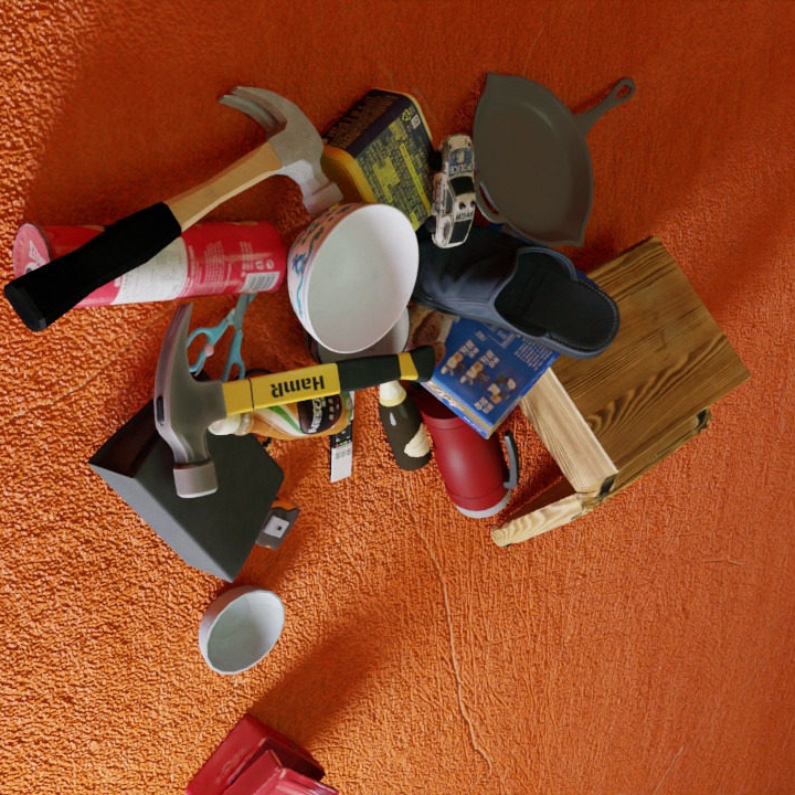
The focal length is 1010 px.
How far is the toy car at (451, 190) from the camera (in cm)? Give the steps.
Edges: (453, 134), (453, 247)
True span across the line of sight ≈ 11.3 cm
Span in pixels = 247 - 134 = 113 px
Distance from the camera = focal length × true span / span in pixels = 1010 × 11.3 / 113 = 101.0 cm
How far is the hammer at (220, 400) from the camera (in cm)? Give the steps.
Edges: (154, 374), (432, 372)
True span across the line of sight ≈ 27.0 cm
Span in pixels = √((432 - 154)² + (374 - 372)²) = 278 px
Distance from the camera = focal length × true span / span in pixels = 1010 × 27.0 / 278 = 98.1 cm
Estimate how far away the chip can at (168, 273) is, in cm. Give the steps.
Edges: (13, 265), (285, 263)
True span across the line of sight ≈ 23.7 cm
Span in pixels = √((285 - 13)² + (265 - 263)²) = 272 px
Distance from the camera = focal length × true span / span in pixels = 1010 × 23.7 / 272 = 88.0 cm
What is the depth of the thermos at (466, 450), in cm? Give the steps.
Edges: (426, 390), (467, 516)
True span across the line of sight ≈ 16.4 cm
Span in pixels = √((467 - 426)² + (516 - 390)²) = 133 px
Distance from the camera = focal length × true span / span in pixels = 1010 × 16.4 / 133 = 124.5 cm
